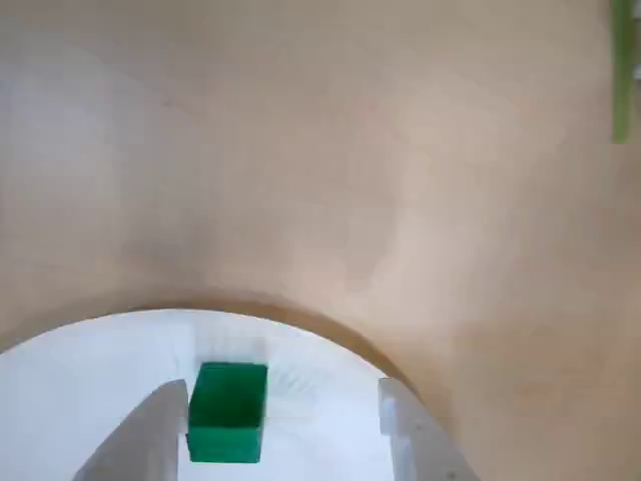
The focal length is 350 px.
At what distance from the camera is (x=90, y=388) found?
12.0 centimetres

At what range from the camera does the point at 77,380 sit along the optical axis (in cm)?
11.8

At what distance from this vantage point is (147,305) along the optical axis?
0.11 m

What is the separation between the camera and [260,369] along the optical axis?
12.2 centimetres

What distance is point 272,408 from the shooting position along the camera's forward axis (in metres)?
0.13

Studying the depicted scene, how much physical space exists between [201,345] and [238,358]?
0.01 meters

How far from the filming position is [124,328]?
4.39 inches

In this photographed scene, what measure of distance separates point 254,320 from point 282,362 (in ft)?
0.07

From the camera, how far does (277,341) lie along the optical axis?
119mm

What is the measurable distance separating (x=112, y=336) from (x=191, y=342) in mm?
25

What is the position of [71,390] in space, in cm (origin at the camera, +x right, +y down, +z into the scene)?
(-7.5, 4.3, 11.9)

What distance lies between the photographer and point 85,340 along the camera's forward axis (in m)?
0.11

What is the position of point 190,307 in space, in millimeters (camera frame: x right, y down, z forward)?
(-34, 15, 116)

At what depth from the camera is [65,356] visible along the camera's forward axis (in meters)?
0.11

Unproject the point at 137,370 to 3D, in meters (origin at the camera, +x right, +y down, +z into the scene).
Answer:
(-0.053, 0.036, 0.119)
